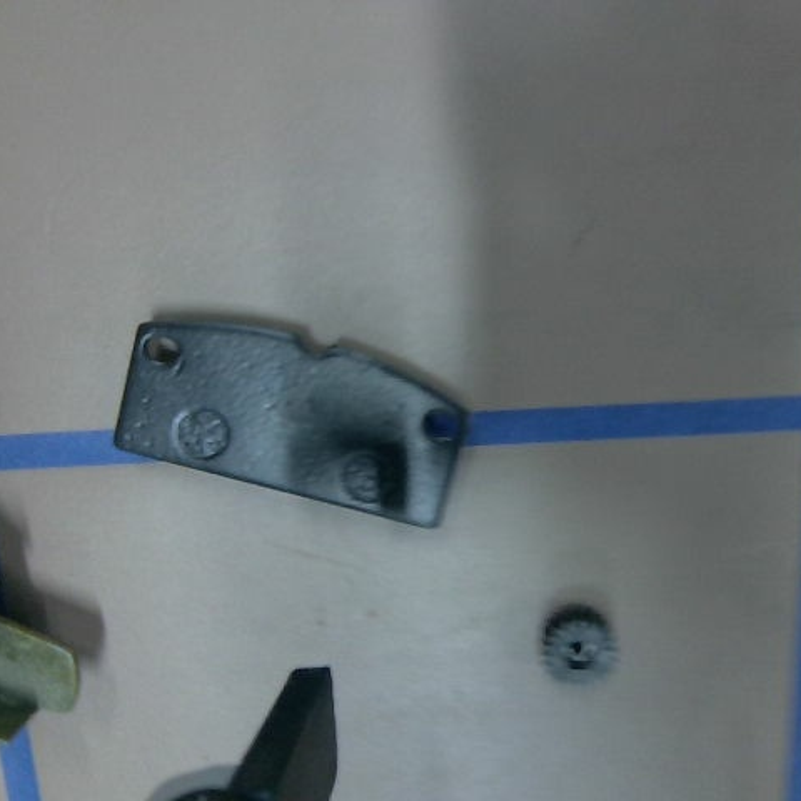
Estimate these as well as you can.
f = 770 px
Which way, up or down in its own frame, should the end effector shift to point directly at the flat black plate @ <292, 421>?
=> Up.
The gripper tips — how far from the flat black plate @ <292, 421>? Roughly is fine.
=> Roughly 4 inches.
